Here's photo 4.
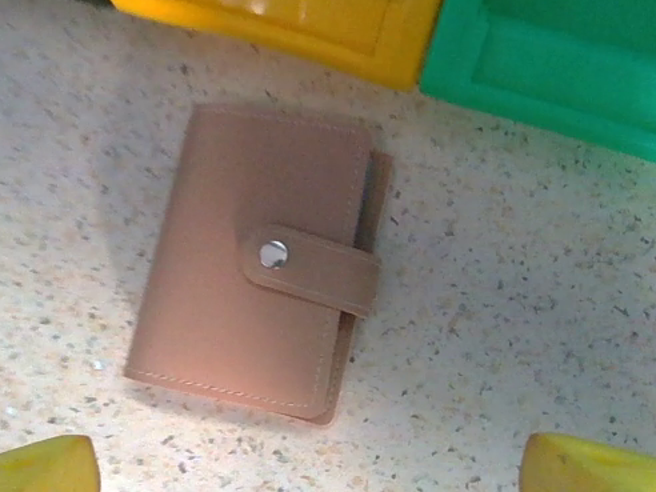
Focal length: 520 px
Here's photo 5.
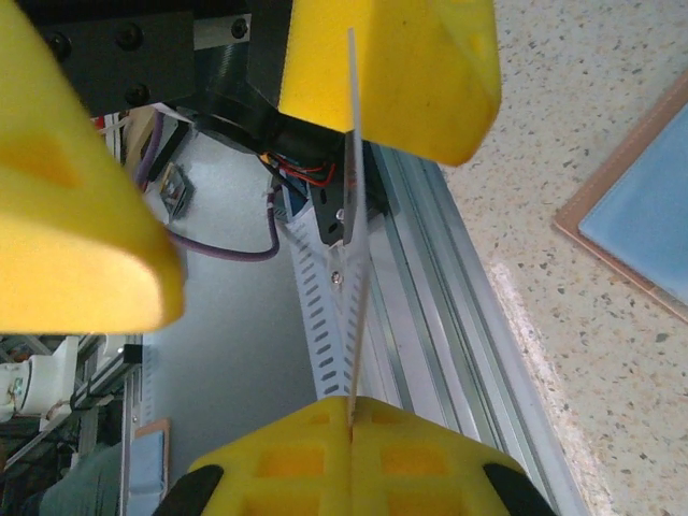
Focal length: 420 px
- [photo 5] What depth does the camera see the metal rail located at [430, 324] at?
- 273 millimeters
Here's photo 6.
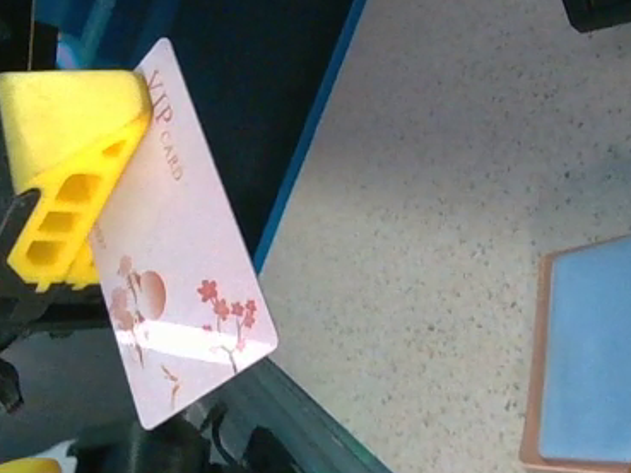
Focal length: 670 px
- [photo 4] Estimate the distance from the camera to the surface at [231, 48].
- 221 millimeters
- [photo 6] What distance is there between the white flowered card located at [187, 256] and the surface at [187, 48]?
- 603 millimeters
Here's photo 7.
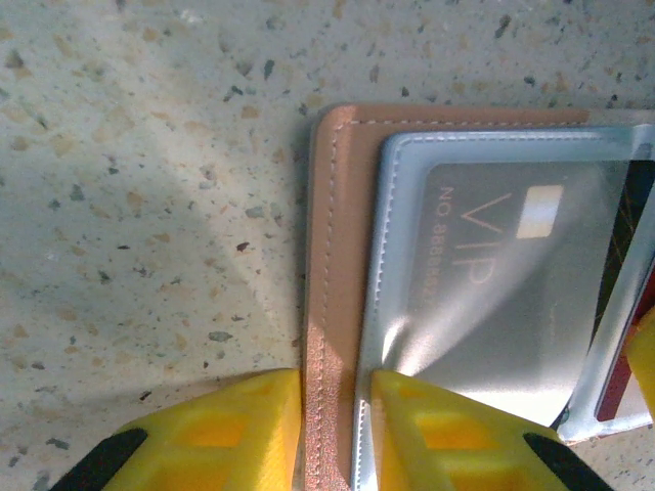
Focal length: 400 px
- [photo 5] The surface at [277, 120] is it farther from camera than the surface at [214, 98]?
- yes
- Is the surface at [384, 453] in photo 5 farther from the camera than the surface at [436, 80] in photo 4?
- no
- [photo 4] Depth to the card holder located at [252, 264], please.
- 178 millimeters
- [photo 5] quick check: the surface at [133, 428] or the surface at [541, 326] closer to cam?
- the surface at [541, 326]
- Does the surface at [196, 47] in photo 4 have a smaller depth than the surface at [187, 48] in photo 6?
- yes
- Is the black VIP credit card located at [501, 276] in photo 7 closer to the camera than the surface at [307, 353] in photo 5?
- yes
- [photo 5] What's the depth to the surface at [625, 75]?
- 218 millimeters
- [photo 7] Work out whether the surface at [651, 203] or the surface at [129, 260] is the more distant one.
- the surface at [651, 203]
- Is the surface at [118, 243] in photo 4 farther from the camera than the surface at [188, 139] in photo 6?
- yes
